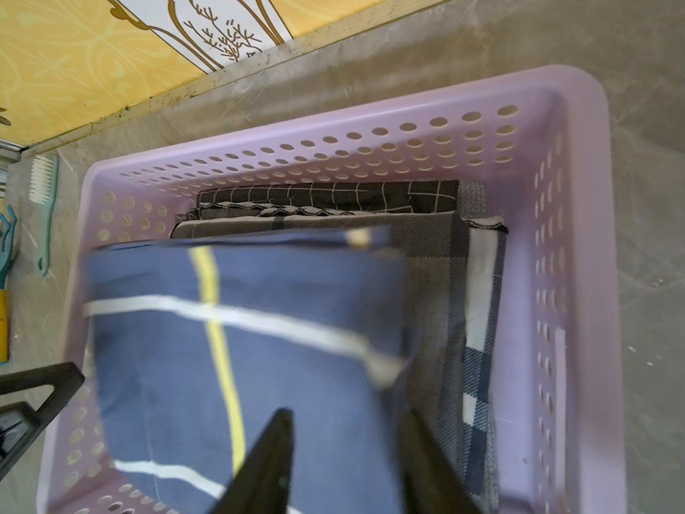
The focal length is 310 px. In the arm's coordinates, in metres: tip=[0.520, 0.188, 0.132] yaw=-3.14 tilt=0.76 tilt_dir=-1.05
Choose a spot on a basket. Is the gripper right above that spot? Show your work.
Basket: at (517, 131)
Where the gripper would land: (418, 364)
Error right in the image ≈ 0.062 m
Error up in the image ≈ 0.113 m
Image right, in the arm's axes = (cos(yaw), sin(yaw)) = (cos(-3.14), sin(-3.14)) = (-1.000, -0.002)
Image up, in the arm's axes = (-sin(yaw), cos(yaw)) = (0.002, -1.000)
Move = error right * image right + error up * image up = 0.062 * (-1.000, -0.002) + 0.113 * (0.002, -1.000) = (-0.062, -0.113) m
New position = tip + move = (0.520, 0.188) + (-0.062, -0.113) = (0.458, 0.075) m
Length of the move = sqrt((-0.062)^2 + (-0.113)^2) = 0.129 m
Lined up (within 0.02 m)? 0.129 >= 0.02, so no
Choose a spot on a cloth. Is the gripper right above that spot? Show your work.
Cloth: at (236, 327)
Where the gripper would land: (418, 364)
Error right in the image ≈ -0.079 m
Error up in the image ≈ 0.024 m
Image right, in the arm's axes = (cos(yaw), sin(yaw)) = (cos(-3.14), sin(-3.14)) = (-1.000, -0.002)
Image up, in the arm's axes = (-sin(yaw), cos(yaw)) = (0.002, -1.000)
Move = error right * image right + error up * image up = -0.079 * (-1.000, -0.002) + 0.024 * (0.002, -1.000) = (0.079, -0.024) m
New position = tip + move = (0.520, 0.188) + (0.079, -0.024) = (0.599, 0.164) m
Length of the move = sqrt(0.079^2 + (-0.024)^2) = 0.083 m
Lined up (within 0.02 m)? 0.083 >= 0.02, so no
